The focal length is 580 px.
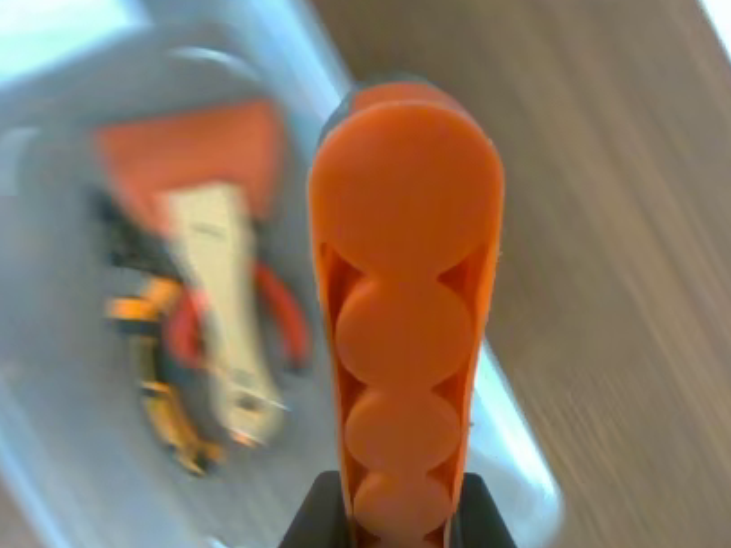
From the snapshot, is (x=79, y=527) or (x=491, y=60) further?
(x=491, y=60)

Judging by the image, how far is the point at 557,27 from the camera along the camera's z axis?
0.376m

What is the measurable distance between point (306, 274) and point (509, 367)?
138 millimetres

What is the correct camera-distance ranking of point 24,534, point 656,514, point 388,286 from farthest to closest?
point 656,514, point 24,534, point 388,286

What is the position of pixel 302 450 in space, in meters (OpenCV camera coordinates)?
(-0.036, 0.103, 0.339)

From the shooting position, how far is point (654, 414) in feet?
1.219

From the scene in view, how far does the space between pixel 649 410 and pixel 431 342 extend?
0.370 metres

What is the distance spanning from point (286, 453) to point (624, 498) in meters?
0.219

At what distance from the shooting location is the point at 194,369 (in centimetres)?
32.6

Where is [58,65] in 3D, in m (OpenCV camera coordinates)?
(-0.170, -0.116, 0.333)

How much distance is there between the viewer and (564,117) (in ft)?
1.226

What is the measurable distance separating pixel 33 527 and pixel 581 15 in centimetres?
44.9

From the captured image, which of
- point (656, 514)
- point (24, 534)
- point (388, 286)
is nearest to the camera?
point (388, 286)

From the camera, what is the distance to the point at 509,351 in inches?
14.19

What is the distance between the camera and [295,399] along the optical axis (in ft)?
1.115

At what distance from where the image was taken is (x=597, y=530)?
36.2 centimetres

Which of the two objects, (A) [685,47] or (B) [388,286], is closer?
(B) [388,286]

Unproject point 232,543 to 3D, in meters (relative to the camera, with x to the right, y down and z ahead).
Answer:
(-0.075, 0.154, 0.331)

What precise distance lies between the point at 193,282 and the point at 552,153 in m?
0.234

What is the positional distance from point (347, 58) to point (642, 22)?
0.203 metres

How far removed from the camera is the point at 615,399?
0.368 m

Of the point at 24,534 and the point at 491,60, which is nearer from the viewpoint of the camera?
the point at 24,534

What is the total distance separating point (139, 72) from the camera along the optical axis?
339 mm
